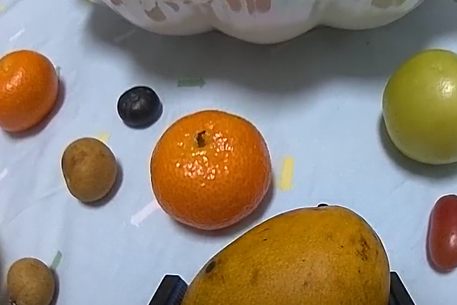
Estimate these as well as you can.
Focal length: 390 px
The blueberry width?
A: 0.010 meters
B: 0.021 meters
B
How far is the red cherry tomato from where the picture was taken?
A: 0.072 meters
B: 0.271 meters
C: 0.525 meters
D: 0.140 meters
D
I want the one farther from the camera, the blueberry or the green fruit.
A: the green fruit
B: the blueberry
B
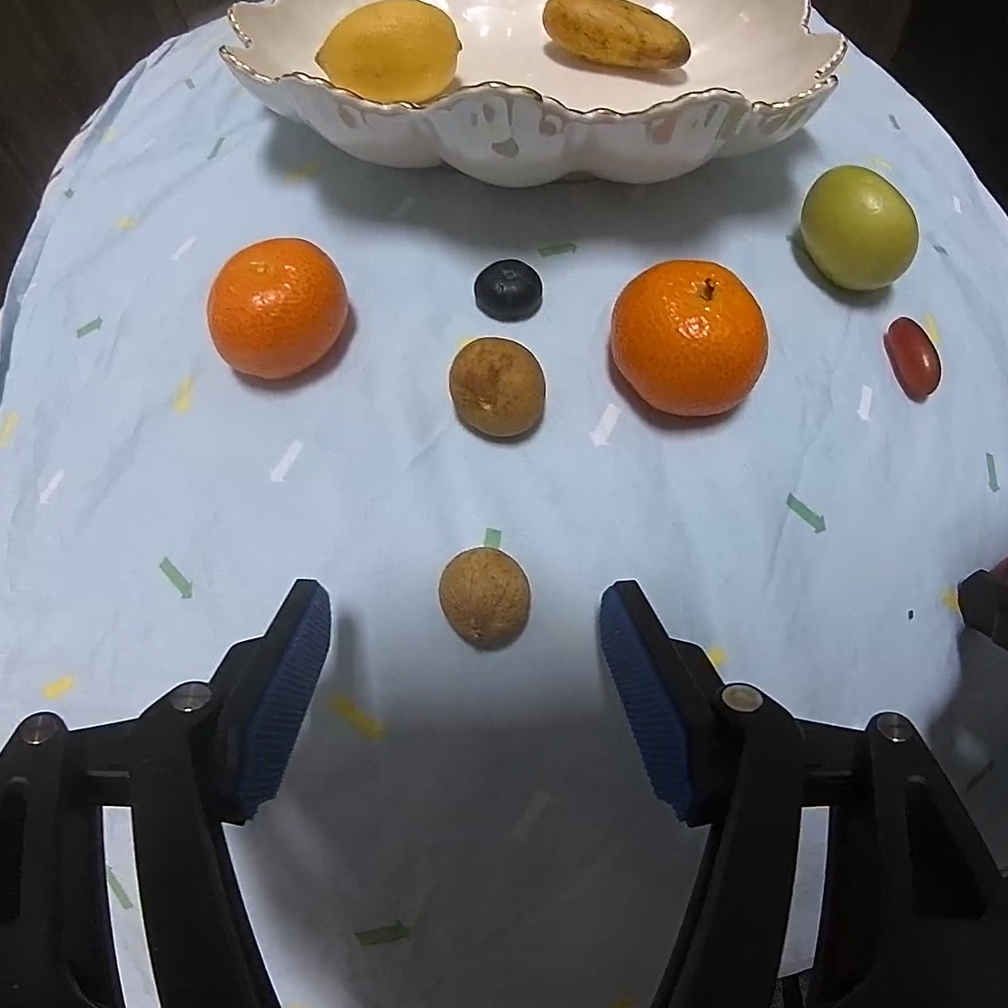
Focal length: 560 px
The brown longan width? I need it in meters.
0.021 meters
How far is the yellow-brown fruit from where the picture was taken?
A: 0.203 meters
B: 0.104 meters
A
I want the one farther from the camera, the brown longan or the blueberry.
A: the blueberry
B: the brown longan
A
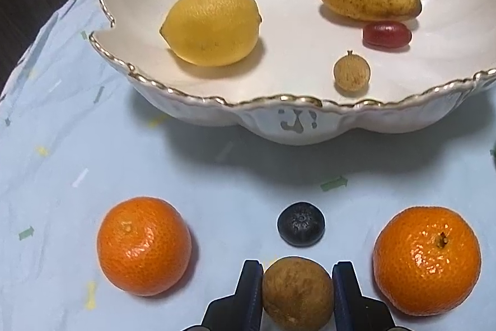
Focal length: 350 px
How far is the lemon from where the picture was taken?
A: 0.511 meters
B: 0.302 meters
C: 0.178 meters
C
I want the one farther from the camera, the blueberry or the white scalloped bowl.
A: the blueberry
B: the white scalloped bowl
A
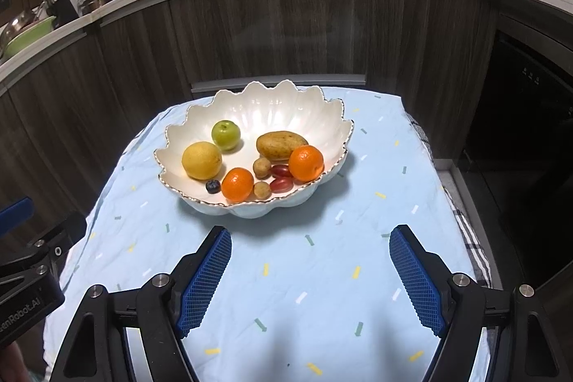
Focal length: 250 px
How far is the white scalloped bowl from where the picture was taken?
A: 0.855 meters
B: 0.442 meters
B
